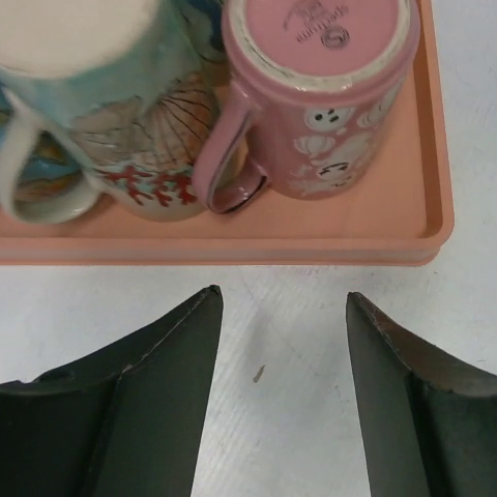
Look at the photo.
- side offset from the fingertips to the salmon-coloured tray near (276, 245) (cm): left by 0.7
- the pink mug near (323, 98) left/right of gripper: right
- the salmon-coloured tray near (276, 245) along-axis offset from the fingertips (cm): 8.2
